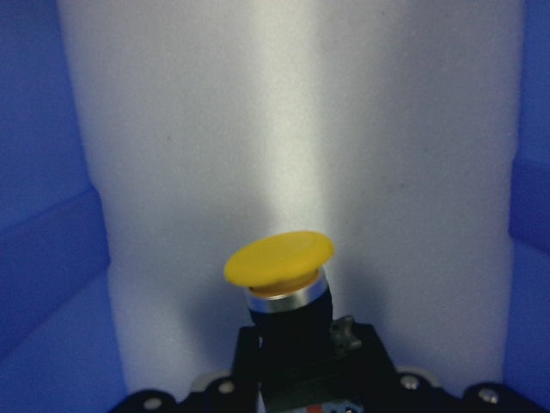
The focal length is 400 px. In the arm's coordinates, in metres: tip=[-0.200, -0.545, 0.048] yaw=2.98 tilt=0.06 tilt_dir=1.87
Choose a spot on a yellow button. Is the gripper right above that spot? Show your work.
Yellow button: pixel (278, 259)
Spot straight below the gripper: (306, 350)
Gap right in the image ≈ -0.011 m
Gap up in the image ≈ 0.041 m
Image right, in the arm's axes = (cos(yaw), sin(yaw)) = (cos(2.98), sin(2.98)) = (-0.987, 0.161)
Image up, in the arm's axes = (-sin(yaw), cos(yaw)) = (-0.161, -0.987)
Move = gap right × image right + gap up × image up = -0.011 × (-0.987, 0.161) + 0.041 × (-0.161, -0.987) = (0.004, -0.042) m
New position = tip + move = (-0.200, -0.545) + (0.004, -0.042) = (-0.196, -0.587) m
Length of the move = √(0.004² + (-0.042)²) = 0.042 m
Lined up (within 0.02 m)? 0.042 ≥ 0.02, so no
